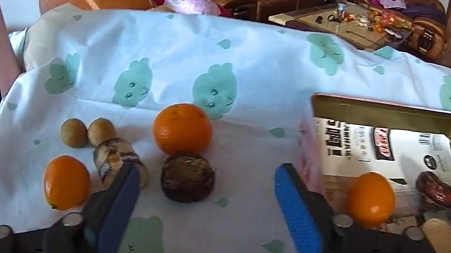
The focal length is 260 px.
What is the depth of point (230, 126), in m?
0.24
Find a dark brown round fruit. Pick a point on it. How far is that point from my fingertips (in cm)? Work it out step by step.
Where the fingertips would meet: pixel (208, 171), depth ~ 12.9 cm
Dark brown round fruit: pixel (186, 180), depth ~ 16.8 cm
Ahead = object depth - fingertip depth = 16.8 - 12.9 = 3.9 cm
Right of the fingertips ~ -1.4 cm
Down from the fingertips ~ 1.7 cm
Total distance = sqrt(ahead**2 + right**2 + down**2) = sqrt(3.9**2 + (-1.4)**2 + 1.7**2) = 4.5 cm
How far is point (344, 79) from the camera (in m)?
0.24
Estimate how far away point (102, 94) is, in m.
0.28
